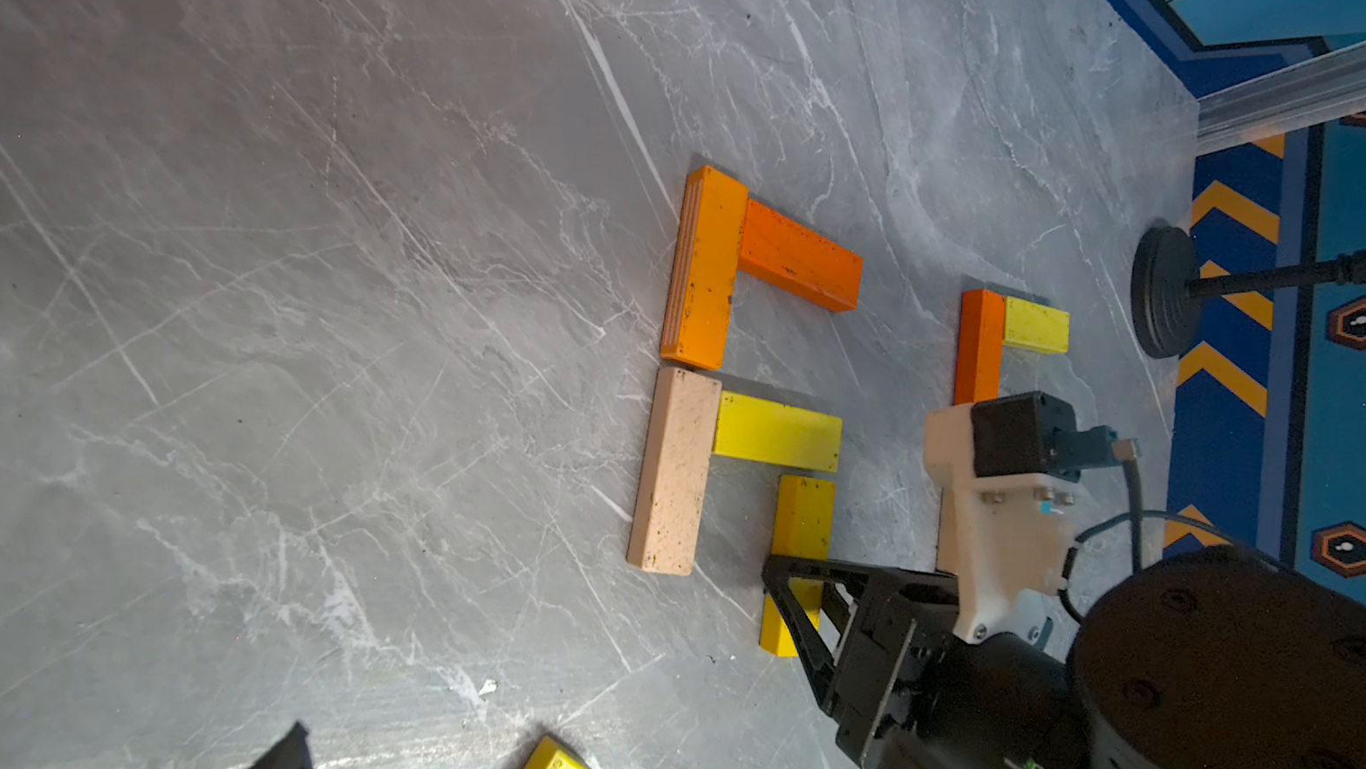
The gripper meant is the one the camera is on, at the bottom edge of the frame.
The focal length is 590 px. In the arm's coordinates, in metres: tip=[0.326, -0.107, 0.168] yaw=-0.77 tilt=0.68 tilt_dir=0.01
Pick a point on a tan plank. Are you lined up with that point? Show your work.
Tan plank: at (673, 472)
Spot straight below the gripper: (405, 572)
Gap right in the picture ≈ 0.117 m
Gap up in the picture ≈ 0.033 m
Picture right, in the arm's axes = (cos(yaw), sin(yaw)) = (cos(-0.77), sin(-0.77)) = (0.718, -0.696)
Picture up, in the arm's axes = (-sin(yaw), cos(yaw)) = (0.696, 0.718)
Move = gap right · picture right + gap up · picture up = 0.117 · (0.718, -0.696) + 0.033 · (0.696, 0.718) = (0.107, -0.058) m
Target = tip + move = (0.326, -0.107) + (0.107, -0.058) = (0.433, -0.165) m
Distance to move = √(0.107² + (-0.058)²) = 0.122 m
Lined up (within 0.02 m)? 0.122 ≥ 0.02, so no
